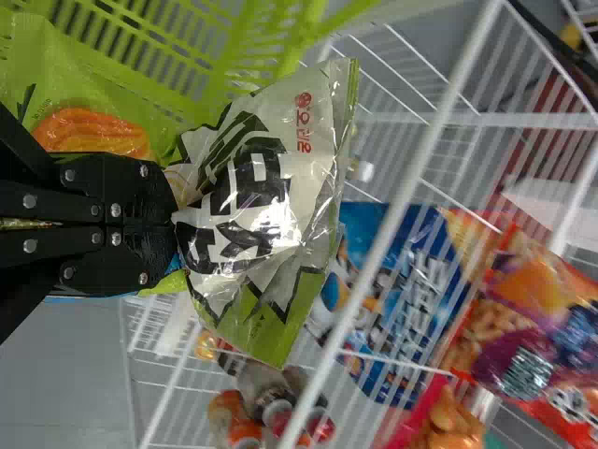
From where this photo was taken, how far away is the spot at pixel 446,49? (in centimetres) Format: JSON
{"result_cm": 154.3}
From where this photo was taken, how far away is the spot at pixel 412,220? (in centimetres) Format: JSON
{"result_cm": 40.7}
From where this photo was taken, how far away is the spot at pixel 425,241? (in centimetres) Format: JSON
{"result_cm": 40.1}
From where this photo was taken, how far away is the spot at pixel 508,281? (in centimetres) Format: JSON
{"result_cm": 36.1}
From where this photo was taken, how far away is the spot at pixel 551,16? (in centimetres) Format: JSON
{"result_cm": 171.2}
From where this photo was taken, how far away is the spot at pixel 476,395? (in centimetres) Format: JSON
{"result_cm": 44.0}
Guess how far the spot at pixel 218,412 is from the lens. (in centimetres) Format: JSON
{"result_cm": 54.9}
